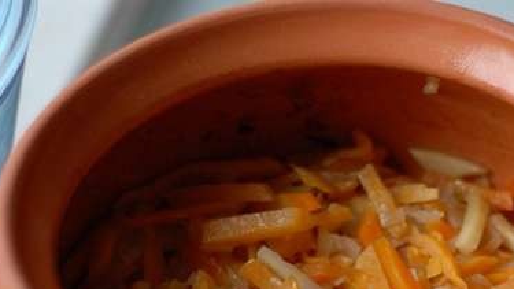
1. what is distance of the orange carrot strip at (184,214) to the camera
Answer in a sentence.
From the viewpoint of this photo, the orange carrot strip at (184,214) is 48.2 cm away.
